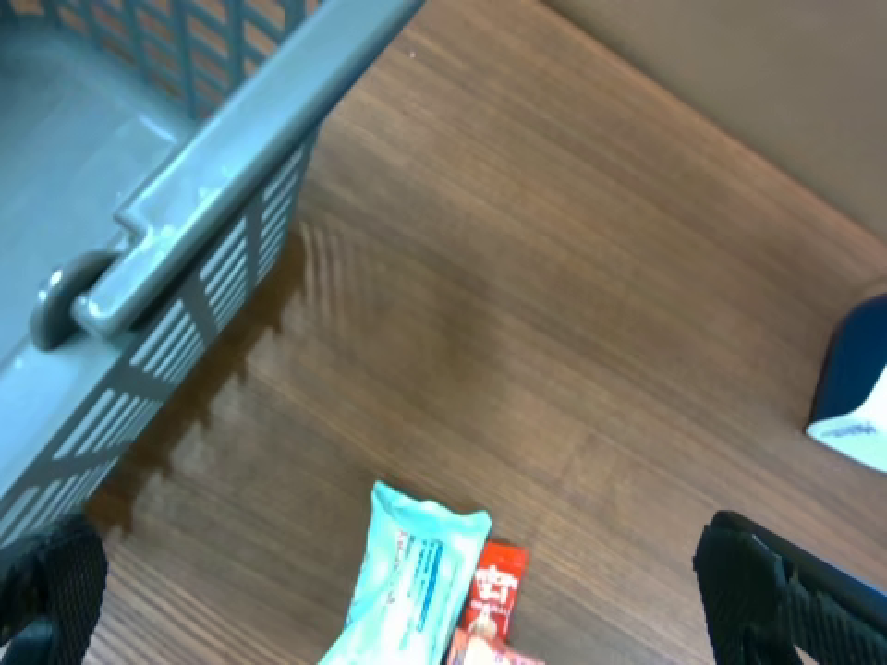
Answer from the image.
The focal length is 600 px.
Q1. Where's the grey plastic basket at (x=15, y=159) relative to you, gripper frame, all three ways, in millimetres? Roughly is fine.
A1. 237 millimetres left; 8 millimetres up; 301 millimetres forward

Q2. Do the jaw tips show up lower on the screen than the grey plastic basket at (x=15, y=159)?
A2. yes

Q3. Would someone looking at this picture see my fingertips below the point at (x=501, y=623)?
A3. no

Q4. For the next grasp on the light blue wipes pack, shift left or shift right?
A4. right

